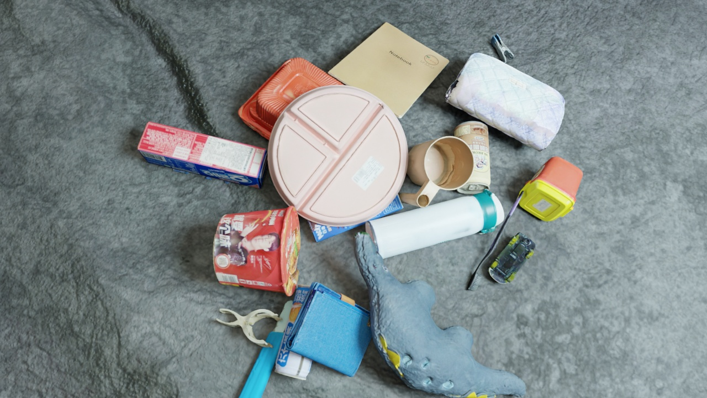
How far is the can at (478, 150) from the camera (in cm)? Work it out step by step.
Edge pixels: (470, 120), (473, 194)
True size ≈ 12.7 cm
Size in the image = √((473 − 470)² + (194 − 120)²) = 74 px
Focal length ≈ 510 px
Distance = focal length × true size ÷ size in the image = 510 × 12.7 ÷ 74 = 87.5 cm
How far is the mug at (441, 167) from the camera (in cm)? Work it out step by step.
Edge pixels: (407, 171), (472, 171)
True size ≈ 10.7 cm
Size in the image = 472 − 407 = 65 px
Distance = focal length × true size ÷ size in the image = 510 × 10.7 ÷ 65 = 84.0 cm
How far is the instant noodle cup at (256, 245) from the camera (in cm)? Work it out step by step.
Edge pixels: (288, 206), (288, 296)
True size ≈ 13.7 cm
Size in the image = 296 − 206 = 90 px
Distance = focal length × true size ÷ size in the image = 510 × 13.7 ÷ 90 = 77.6 cm
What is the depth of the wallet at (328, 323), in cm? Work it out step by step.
Edge pixels: (298, 314), (368, 345)
True size ≈ 11.5 cm
Size in the image = √((368 − 298)² + (345 − 314)²) = 77 px
Distance = focal length × true size ÷ size in the image = 510 × 11.5 ÷ 77 = 76.2 cm
